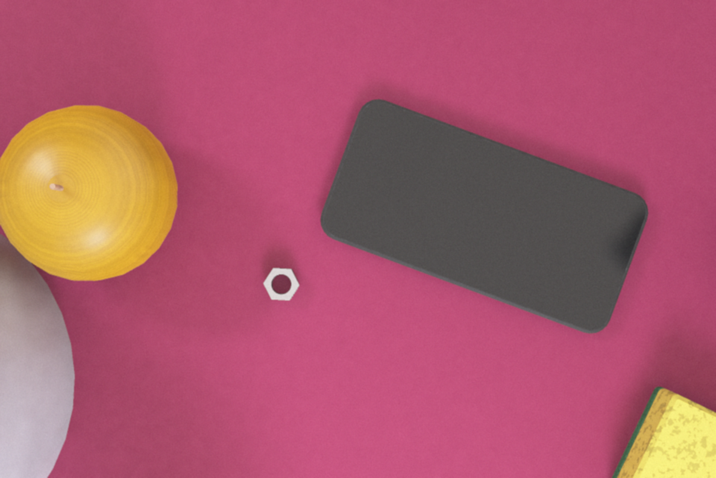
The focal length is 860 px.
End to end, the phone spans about 16 centimetres.
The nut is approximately 2 centimetres in width.
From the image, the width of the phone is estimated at 8 centimetres.
